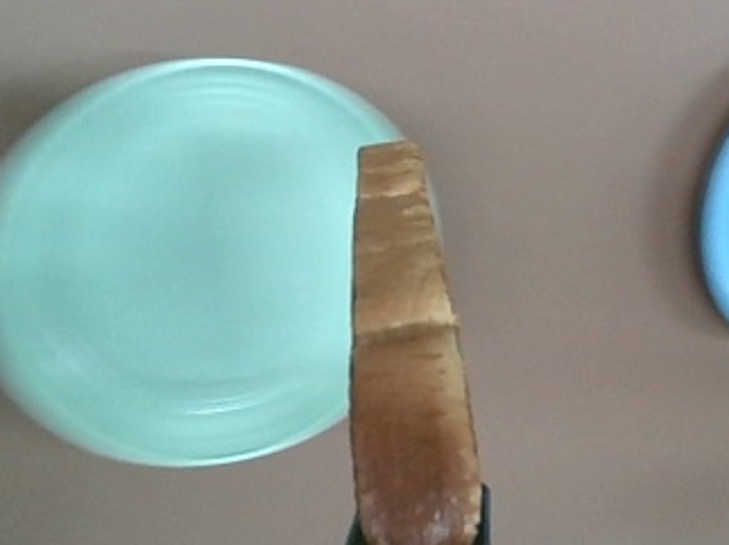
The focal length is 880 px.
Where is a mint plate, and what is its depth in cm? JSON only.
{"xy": [155, 261], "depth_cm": 41.1}
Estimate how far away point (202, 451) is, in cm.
43.7
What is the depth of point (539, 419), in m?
0.537
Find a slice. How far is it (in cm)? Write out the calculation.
Location: (415, 376)
Edges: (351, 358), (460, 349)
Size in the image = sqrt((460 - 351)^2 + (358 - 349)^2) = 109 px
True size: about 1.7 cm
Distance from the camera = focal length * true size / size in the image = 880 * 1.7 / 109 = 13.7 cm
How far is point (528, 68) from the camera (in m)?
0.467
